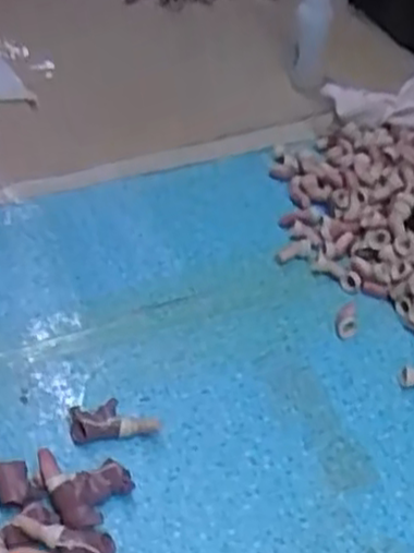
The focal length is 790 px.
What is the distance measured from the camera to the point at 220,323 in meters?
0.379

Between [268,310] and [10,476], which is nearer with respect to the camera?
[10,476]

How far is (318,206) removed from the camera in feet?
1.452

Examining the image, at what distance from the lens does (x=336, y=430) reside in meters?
0.335

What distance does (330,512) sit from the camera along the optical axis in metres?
0.305

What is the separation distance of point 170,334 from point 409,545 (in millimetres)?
144

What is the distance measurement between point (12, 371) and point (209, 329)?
0.309 feet

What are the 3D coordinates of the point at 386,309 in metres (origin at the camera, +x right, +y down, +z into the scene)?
(0.086, 0.017, 0.389)

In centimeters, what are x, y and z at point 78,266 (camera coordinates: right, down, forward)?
(-6.6, -0.4, 40.7)

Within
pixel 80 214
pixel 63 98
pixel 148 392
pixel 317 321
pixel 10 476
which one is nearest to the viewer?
pixel 10 476

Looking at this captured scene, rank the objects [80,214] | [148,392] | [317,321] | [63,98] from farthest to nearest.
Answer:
[63,98] > [80,214] > [317,321] > [148,392]

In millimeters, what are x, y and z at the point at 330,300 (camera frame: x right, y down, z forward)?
(60, 13, 394)

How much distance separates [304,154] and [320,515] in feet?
0.747

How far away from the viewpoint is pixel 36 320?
0.379 m

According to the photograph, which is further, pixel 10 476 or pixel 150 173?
pixel 150 173

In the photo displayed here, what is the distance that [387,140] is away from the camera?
45.1 cm

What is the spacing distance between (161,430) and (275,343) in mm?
75

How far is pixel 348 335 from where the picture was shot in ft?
1.233

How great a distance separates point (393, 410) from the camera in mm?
345

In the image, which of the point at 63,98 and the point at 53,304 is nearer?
the point at 53,304

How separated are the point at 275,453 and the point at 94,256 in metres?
0.149

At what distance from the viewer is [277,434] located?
33.2 cm

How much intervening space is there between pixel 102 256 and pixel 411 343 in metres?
0.159
